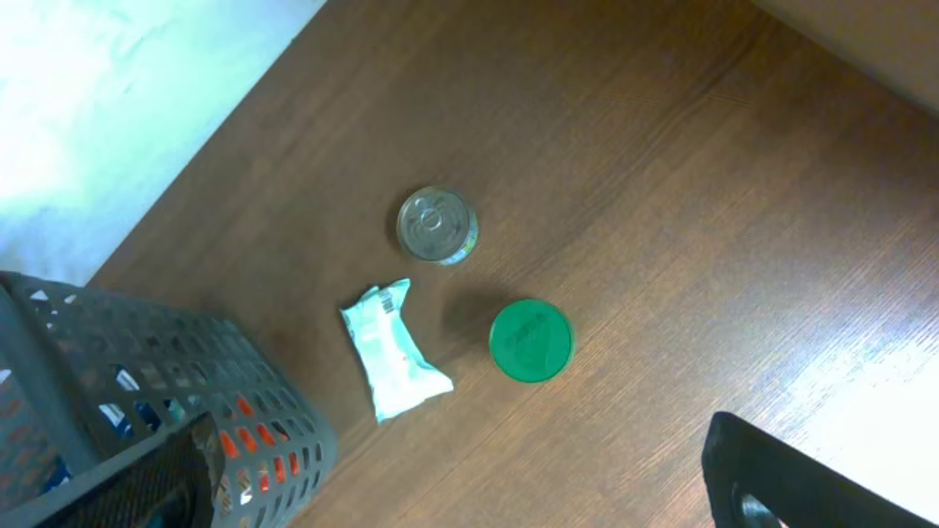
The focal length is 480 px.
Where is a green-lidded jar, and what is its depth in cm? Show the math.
Pixel: (533, 329)
Edge pixels: (490, 341), (574, 341)
Span in the image = 574 - 490 = 84 px
Real span ≈ 6.5 cm
Distance = focal length · real span / span in the image = 480 · 6.5 / 84 = 37.1 cm
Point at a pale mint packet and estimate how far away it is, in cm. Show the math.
Pixel: (405, 380)
Edge pixels: (368, 290), (416, 405)
Span in the image = √((416 - 368)² + (405 - 290)²) = 125 px
Real span ≈ 12.2 cm
Distance = focal length · real span / span in the image = 480 · 12.2 / 125 = 46.8 cm
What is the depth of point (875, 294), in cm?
38.8
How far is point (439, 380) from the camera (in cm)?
45.9
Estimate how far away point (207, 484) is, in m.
0.089
